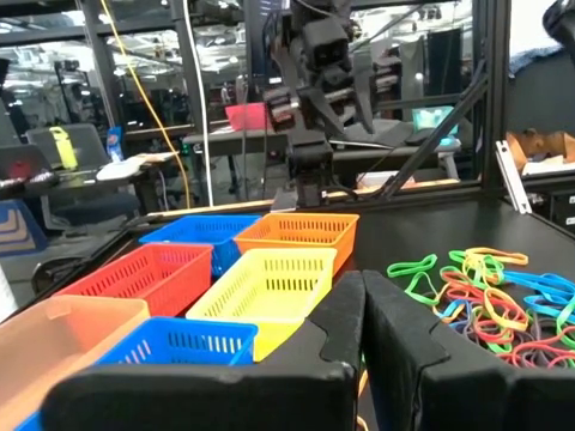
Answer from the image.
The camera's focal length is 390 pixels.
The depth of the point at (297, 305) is 45 centimeters.
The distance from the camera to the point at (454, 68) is 336 centimeters.
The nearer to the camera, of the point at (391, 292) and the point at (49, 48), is the point at (391, 292).
